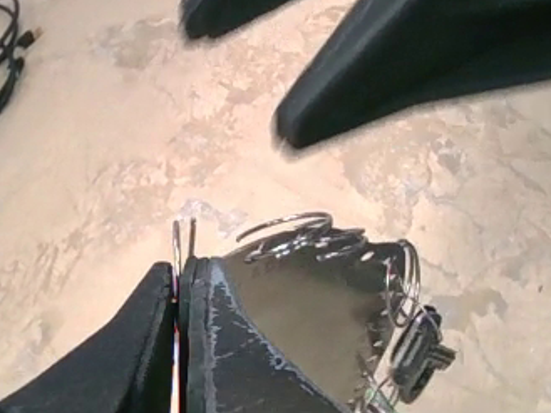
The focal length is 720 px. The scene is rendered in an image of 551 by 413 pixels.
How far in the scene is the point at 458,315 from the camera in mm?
464

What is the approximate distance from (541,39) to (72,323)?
42.2cm

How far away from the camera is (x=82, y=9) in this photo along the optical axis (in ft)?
2.516

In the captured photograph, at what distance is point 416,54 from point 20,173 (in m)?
0.538

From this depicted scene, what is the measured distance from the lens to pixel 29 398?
0.079 meters

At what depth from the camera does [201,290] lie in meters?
0.126

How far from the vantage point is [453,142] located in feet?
1.824

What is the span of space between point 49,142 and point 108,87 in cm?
8.0

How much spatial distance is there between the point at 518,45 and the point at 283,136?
2.16 inches

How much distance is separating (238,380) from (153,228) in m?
0.472

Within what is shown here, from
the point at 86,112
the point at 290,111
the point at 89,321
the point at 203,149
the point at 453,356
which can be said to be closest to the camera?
the point at 290,111

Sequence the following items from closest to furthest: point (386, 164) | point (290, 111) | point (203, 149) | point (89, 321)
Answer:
point (290, 111) < point (89, 321) < point (386, 164) < point (203, 149)

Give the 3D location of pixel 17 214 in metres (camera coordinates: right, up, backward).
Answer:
(-0.213, -0.007, -0.582)

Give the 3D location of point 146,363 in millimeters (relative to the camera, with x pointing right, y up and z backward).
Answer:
(-17, -20, -92)

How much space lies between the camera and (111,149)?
24.17 inches

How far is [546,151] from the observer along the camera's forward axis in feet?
1.762

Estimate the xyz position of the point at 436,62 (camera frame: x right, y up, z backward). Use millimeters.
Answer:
(31, 29, -143)

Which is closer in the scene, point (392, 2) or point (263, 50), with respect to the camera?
point (392, 2)

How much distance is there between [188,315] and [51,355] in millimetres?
403

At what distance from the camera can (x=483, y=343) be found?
0.450 meters

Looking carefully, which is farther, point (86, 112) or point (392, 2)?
point (86, 112)

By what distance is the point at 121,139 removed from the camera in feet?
2.035

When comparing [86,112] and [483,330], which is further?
[86,112]
